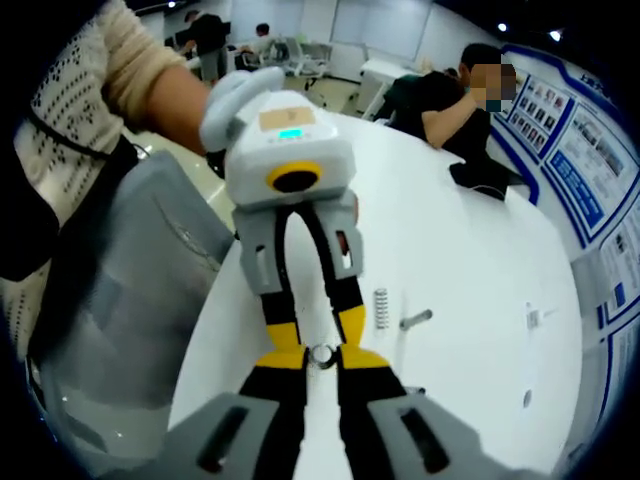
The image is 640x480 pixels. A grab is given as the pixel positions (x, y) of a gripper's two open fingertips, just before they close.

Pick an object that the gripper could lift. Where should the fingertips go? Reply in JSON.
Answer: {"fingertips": [[402, 303], [427, 337]]}

